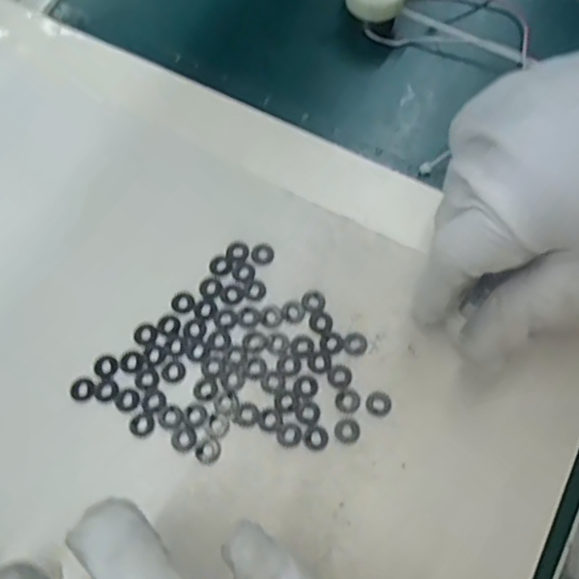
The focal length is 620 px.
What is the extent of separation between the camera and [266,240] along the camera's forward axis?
291mm

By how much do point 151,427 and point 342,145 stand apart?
0.540ft

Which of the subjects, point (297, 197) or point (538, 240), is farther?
point (297, 197)

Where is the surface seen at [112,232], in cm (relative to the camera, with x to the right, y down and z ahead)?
(-8.5, -2.7, 29.6)

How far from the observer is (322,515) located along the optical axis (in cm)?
24.7

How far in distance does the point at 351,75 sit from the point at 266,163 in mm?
68

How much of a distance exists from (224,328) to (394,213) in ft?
0.320

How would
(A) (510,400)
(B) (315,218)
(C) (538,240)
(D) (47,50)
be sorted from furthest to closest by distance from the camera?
(D) (47,50) → (B) (315,218) → (A) (510,400) → (C) (538,240)

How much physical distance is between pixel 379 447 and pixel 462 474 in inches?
1.38

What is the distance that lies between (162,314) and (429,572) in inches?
6.03

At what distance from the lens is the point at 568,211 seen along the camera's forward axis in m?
0.205

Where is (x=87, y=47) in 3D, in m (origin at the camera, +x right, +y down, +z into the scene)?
(-0.109, -0.131, 0.333)

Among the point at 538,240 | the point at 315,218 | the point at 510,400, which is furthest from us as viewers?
the point at 315,218

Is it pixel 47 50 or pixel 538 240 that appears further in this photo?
pixel 47 50

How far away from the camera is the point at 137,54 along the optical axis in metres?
0.333

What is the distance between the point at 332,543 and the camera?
0.797ft

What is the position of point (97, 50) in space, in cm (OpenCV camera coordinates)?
(-10.3, -12.9, 33.3)

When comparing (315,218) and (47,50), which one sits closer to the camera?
(315,218)

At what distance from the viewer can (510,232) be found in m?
0.208

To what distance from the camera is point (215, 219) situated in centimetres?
29.3

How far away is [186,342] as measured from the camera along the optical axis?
0.897ft

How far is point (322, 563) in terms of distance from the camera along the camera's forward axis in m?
0.241

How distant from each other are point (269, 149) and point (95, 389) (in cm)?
14.2
